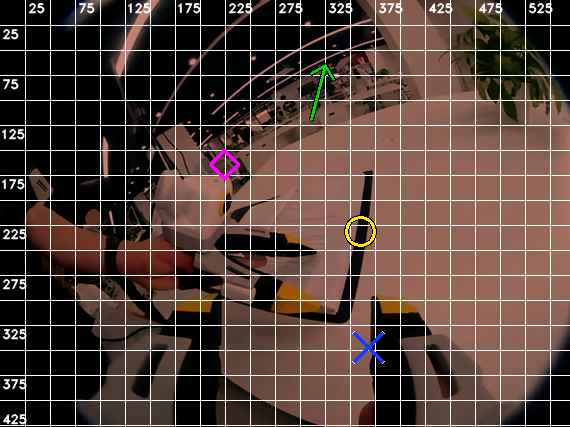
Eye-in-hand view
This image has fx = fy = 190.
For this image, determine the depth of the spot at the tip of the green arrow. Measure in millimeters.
4762
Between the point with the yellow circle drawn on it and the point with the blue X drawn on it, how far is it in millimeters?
162
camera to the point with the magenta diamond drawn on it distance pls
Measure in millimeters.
3198
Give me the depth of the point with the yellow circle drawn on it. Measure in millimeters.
258
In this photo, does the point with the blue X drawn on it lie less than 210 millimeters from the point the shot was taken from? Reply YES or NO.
YES
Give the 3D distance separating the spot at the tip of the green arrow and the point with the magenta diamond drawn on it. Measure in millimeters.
5072
